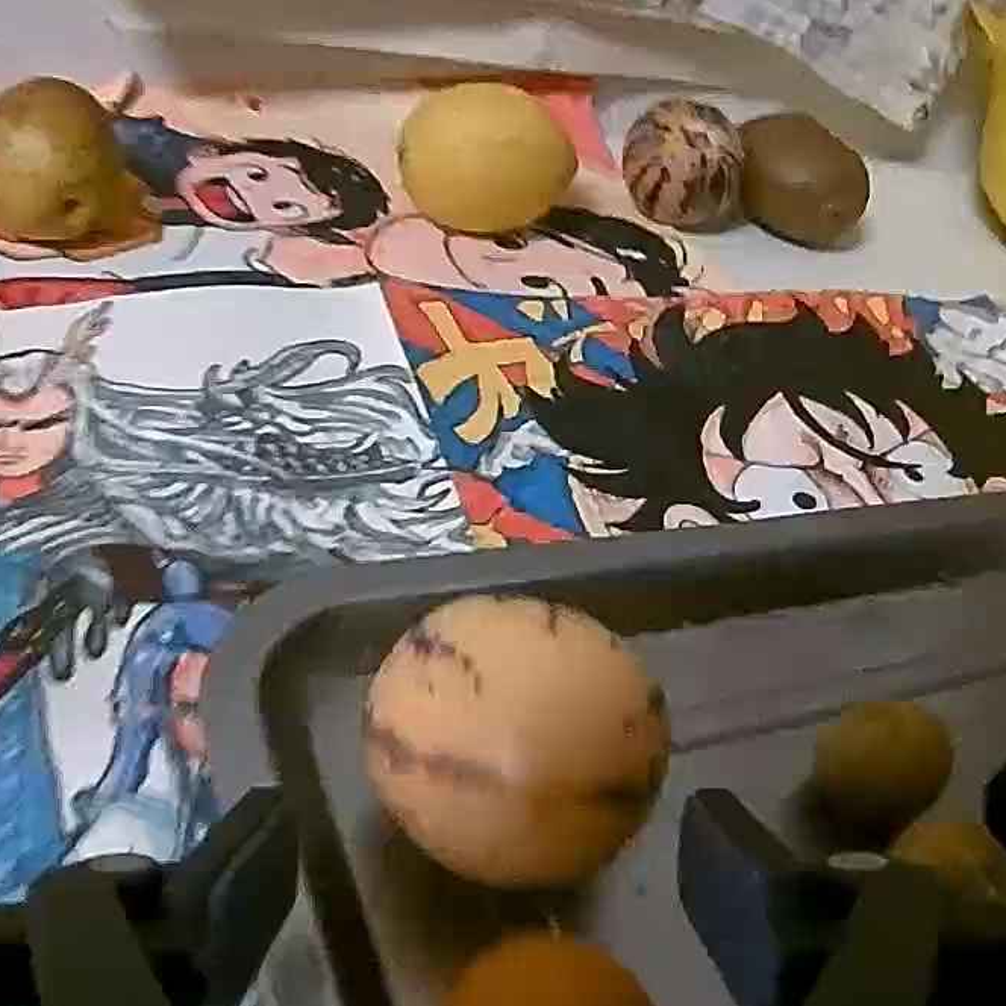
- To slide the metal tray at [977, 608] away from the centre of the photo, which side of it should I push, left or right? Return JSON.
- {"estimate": "left"}
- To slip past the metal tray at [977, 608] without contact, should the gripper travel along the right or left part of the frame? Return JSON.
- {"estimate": "left"}
